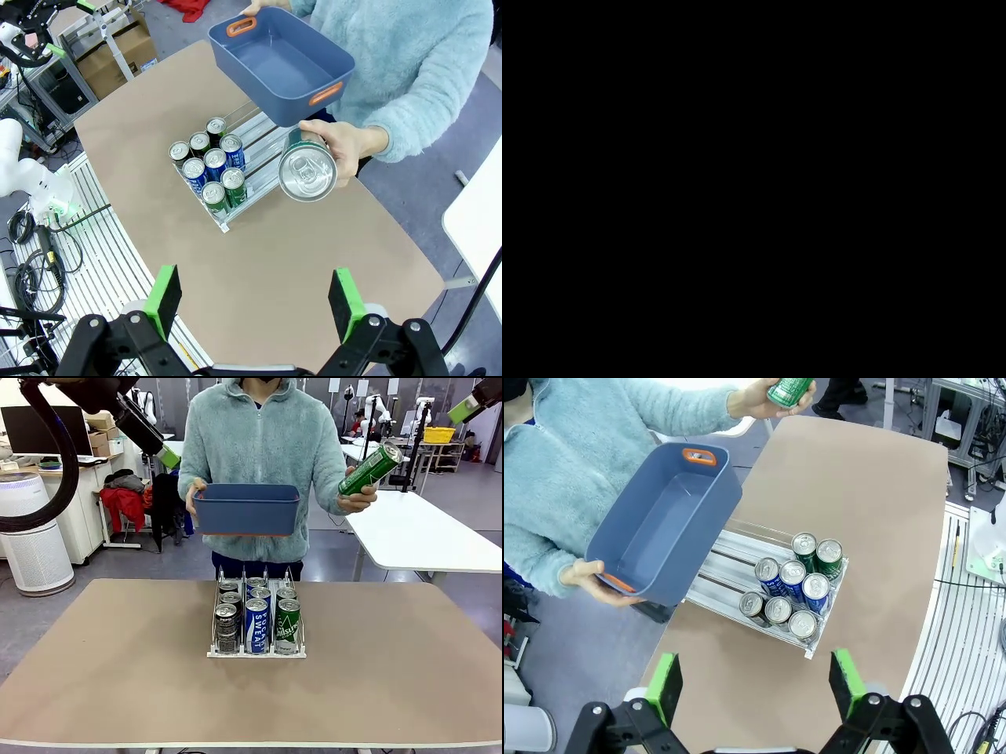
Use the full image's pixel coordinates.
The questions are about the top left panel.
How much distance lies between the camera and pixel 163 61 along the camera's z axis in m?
0.959

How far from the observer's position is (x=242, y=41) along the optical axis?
59.9 centimetres

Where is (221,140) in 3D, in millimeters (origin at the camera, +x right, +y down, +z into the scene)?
(-67, -125, 650)

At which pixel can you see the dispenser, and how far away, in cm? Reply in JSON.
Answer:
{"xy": [258, 141], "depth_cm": 79.9}

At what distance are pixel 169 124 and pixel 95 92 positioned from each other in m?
1.464

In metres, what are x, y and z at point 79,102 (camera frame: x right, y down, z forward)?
(-1.280, -0.686, 1.763)

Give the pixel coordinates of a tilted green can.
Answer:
(307, 172)

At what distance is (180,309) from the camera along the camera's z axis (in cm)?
64.8

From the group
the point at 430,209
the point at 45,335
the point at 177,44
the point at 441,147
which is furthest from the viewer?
the point at 177,44

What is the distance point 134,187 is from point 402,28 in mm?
801

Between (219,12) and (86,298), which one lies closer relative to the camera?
(86,298)

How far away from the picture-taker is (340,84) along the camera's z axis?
498 millimetres

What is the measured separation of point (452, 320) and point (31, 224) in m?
2.312

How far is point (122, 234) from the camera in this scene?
0.861m

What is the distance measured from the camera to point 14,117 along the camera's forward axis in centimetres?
140.8

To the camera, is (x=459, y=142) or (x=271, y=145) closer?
(x=271, y=145)

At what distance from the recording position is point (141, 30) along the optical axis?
179.7 cm

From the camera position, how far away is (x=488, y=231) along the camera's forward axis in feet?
2.193

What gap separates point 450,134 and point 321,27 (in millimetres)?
1833
